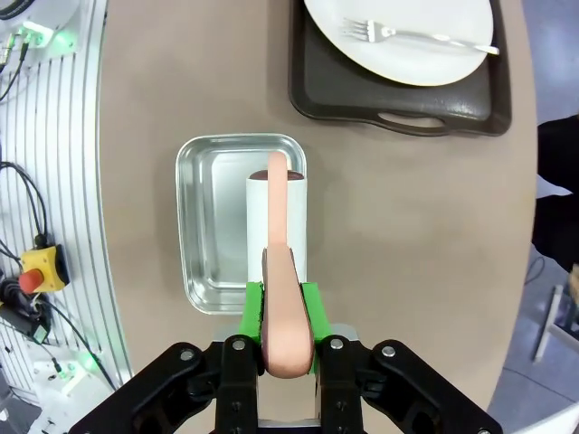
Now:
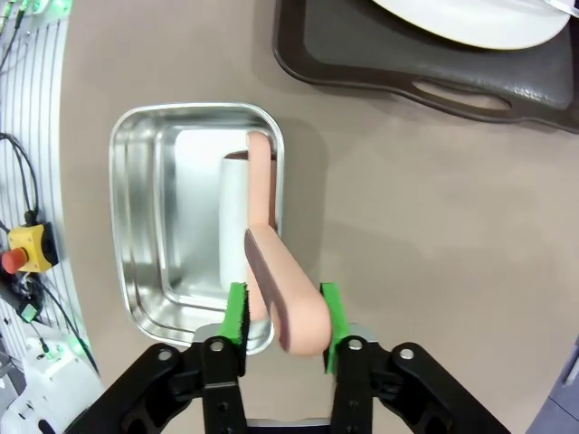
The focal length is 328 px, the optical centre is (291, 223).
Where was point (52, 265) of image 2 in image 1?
[64, 284]
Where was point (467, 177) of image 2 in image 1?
[418, 174]
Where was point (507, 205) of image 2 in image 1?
[449, 191]
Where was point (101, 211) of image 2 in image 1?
[145, 221]
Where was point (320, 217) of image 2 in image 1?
[322, 210]
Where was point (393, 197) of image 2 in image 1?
[370, 192]
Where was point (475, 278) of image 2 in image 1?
[432, 244]
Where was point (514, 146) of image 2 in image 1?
[449, 150]
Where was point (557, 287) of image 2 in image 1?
[496, 247]
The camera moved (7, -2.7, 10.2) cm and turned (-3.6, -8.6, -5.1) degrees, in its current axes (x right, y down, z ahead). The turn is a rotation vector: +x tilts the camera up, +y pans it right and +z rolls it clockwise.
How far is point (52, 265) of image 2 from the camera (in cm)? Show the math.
Match in image 1: (64, 284)
Lens distortion: too large to triangulate
Depth ≈ 46.6 cm
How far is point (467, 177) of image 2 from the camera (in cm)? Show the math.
Match in image 1: (418, 174)
Lens distortion: too large to triangulate
Depth ≈ 23.7 cm
